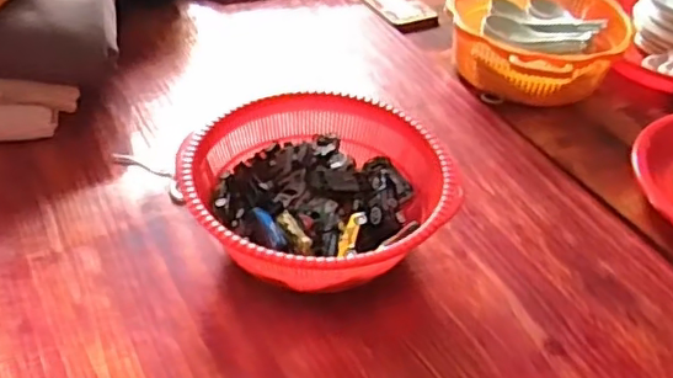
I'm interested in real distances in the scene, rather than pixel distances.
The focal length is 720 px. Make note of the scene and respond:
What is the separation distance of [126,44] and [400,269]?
18.78 inches

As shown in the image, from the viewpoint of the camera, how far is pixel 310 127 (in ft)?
2.454

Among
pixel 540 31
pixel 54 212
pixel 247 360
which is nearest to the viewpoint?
pixel 247 360

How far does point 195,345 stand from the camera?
1.914 feet

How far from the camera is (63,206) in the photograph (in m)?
0.693

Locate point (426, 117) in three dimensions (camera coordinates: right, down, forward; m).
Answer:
(0.101, -0.081, 0.844)

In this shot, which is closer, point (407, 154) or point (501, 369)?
point (501, 369)

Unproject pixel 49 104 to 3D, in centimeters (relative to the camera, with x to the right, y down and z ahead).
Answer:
(-31.0, -9.1, 75.9)

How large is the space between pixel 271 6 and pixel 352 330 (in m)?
0.578

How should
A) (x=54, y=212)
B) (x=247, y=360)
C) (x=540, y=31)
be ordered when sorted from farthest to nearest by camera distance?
(x=540, y=31) → (x=54, y=212) → (x=247, y=360)

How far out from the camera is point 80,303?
609 mm

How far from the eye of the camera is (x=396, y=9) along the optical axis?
103.1 centimetres

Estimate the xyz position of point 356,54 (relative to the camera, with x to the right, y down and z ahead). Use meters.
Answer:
(0.023, -0.172, 0.948)

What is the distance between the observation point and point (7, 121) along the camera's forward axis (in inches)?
29.27

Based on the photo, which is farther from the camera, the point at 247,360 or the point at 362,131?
the point at 362,131

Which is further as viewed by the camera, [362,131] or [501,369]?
[362,131]

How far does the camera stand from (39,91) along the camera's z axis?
0.756 meters

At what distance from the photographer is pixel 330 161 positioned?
0.696 metres

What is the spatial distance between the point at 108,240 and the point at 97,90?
205mm

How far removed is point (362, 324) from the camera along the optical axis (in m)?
0.604

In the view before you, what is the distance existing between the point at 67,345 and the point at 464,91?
0.549 meters

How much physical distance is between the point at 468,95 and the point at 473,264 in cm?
27.6

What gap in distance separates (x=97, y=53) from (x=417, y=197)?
37.6 cm
